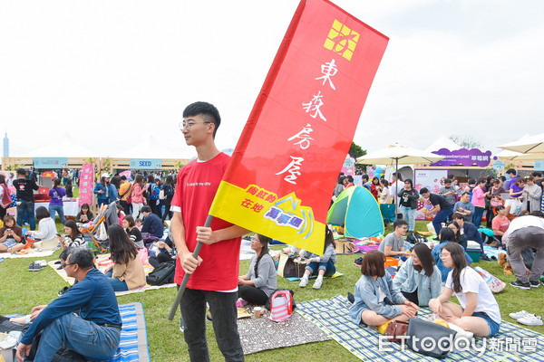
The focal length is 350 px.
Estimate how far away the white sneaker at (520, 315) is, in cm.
460.5
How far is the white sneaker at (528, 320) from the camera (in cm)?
446.9
